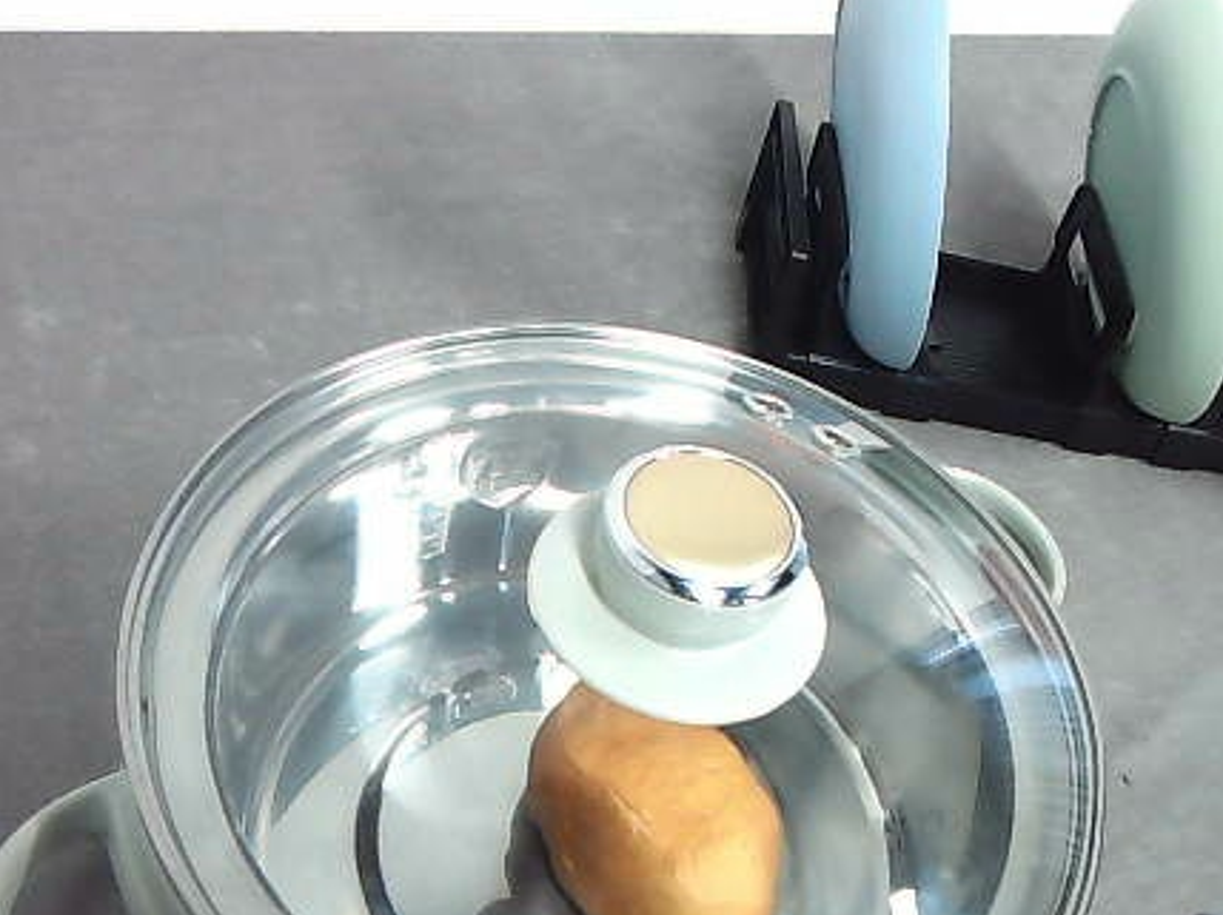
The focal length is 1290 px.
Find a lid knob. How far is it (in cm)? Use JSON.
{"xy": [671, 585], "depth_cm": 27.4}
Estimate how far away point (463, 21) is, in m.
0.75
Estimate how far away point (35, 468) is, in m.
0.48
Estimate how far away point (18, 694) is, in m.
0.43
